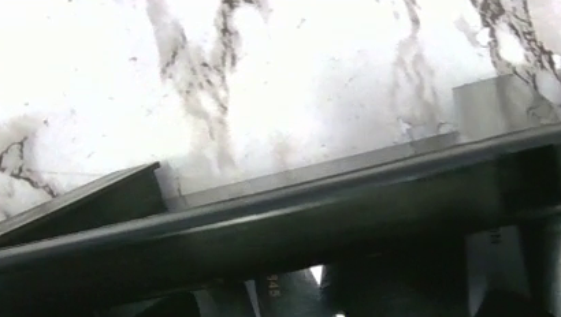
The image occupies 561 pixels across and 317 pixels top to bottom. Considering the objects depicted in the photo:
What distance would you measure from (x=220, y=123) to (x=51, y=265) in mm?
81

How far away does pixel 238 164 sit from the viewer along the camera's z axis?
15.7cm

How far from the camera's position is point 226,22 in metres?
0.15

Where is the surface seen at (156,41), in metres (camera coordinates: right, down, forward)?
(-0.030, -0.028, 0.156)

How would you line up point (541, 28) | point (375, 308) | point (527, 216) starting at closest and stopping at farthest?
point (527, 216), point (541, 28), point (375, 308)

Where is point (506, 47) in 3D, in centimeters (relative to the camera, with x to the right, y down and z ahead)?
(5.2, -2.6, 13.4)

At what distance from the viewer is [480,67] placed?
13.6 cm

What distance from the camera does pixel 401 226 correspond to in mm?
70

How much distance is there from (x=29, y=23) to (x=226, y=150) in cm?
5.8

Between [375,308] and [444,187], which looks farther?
[375,308]

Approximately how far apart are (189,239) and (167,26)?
0.09 m

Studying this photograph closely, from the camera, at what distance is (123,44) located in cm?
15.9

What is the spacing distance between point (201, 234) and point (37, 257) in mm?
22

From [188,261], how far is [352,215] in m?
0.02

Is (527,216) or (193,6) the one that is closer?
(527,216)

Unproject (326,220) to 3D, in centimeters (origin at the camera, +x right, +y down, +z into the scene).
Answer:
(0.6, 0.7, 7.0)

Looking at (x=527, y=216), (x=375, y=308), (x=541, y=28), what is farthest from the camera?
(x=375, y=308)

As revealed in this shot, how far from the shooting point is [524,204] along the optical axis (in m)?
0.07

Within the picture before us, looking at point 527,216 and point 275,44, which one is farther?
point 275,44

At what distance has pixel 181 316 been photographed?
13.4cm

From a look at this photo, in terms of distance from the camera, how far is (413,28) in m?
0.14

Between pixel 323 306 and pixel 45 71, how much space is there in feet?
0.31

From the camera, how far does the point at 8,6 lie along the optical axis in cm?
16.4
